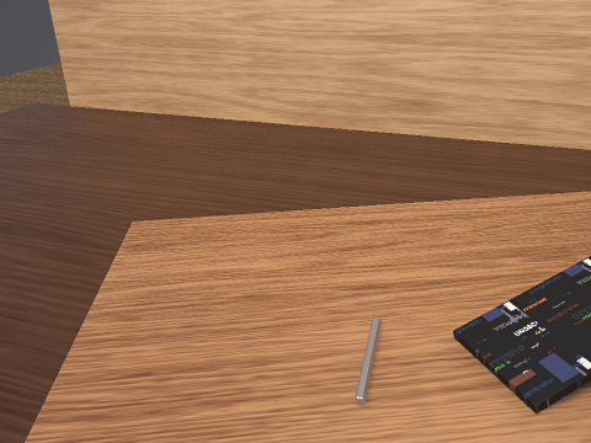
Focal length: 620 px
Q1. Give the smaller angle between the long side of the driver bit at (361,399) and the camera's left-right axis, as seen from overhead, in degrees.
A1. 77

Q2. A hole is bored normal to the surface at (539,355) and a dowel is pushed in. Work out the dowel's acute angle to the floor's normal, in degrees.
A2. 14

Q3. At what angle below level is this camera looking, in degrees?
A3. 24

